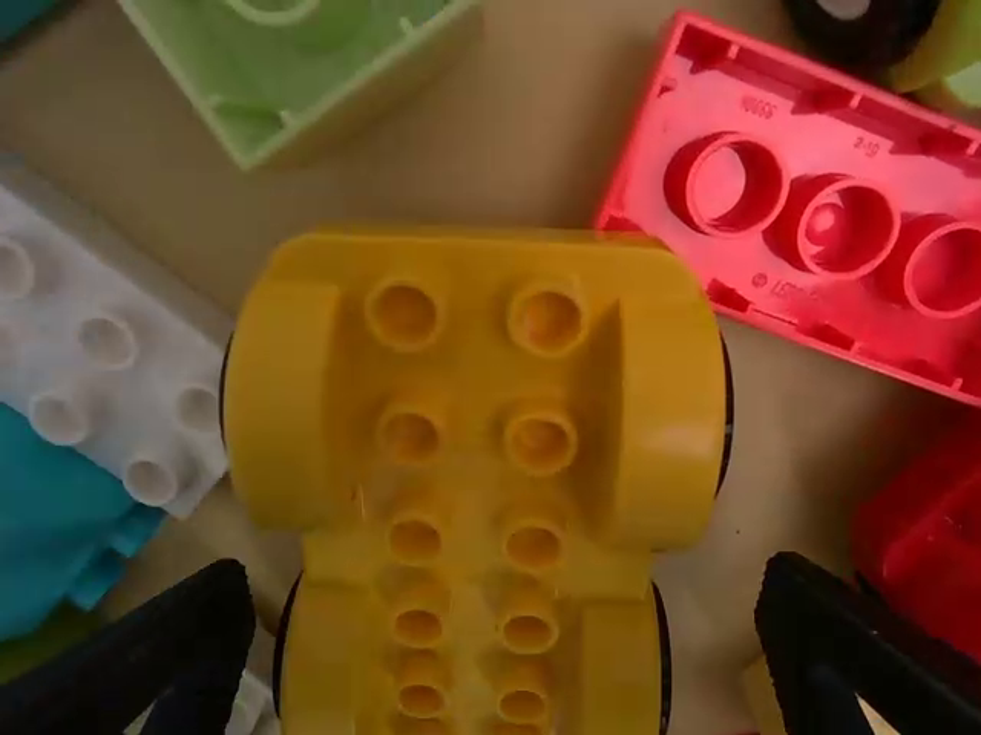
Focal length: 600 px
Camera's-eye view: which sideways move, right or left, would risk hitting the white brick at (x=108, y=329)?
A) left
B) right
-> A)
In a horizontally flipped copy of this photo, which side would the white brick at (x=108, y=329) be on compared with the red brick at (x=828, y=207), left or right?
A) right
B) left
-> A)
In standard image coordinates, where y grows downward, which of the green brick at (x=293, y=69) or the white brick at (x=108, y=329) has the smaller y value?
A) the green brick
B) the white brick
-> A)
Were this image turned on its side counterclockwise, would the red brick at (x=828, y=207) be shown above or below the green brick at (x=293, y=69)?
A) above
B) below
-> A)
